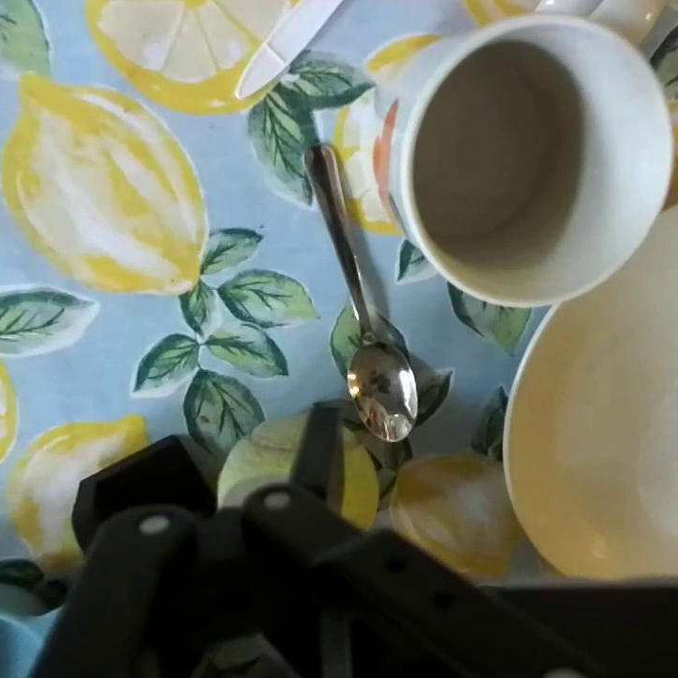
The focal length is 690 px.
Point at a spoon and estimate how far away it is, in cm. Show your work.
Pixel: (382, 389)
Edge pixels: (321, 145), (395, 441)
Size in the image = sqrt((395 - 321)**2 + (441 - 145)**2) = 305 px
True size ~ 12.7 cm
Depth = focal length * true size / size in the image = 690 * 12.7 / 305 = 28.7 cm
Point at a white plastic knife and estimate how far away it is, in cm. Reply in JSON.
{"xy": [266, 72], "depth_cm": 26.3}
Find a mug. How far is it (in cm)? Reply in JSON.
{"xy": [524, 147], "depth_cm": 28.0}
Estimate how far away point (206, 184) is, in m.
0.27
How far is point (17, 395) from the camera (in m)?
0.29
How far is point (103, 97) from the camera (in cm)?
25.7
